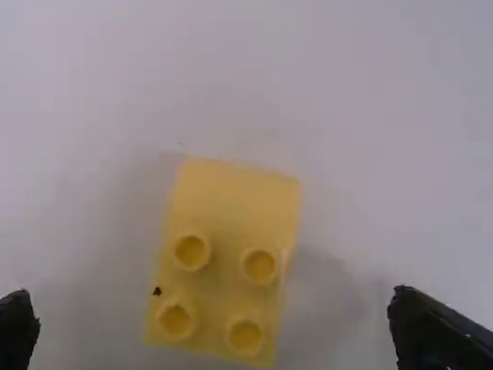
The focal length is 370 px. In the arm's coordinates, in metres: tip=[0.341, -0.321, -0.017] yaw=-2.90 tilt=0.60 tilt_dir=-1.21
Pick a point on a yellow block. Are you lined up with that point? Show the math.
Yellow block: pixel (222, 263)
Spot straight below the gripper: (217, 299)
Offset right in the image ≈ 0.003 m
Offset up in the image ≈ 0.013 m
Image right, in the arm's axes = (cos(yaw), sin(yaw)) = (cos(-2.90), sin(-2.90)) = (-0.971, -0.239)
Image up, in the arm's axes = (-sin(yaw), cos(yaw)) = (0.239, -0.971)
Move = offset right * image right + offset up * image up = 0.003 * (-0.971, -0.239) + 0.013 * (0.239, -0.971) = (0.000, -0.013) m
New position = tip + move = (0.341, -0.321) + (0.000, -0.013) = (0.341, -0.334) m
Distance to move = sqrt(0.000^2 + (-0.013)^2) = 0.013 m
Lined up (within 0.02 m)? 0.013 < 0.02, so yes
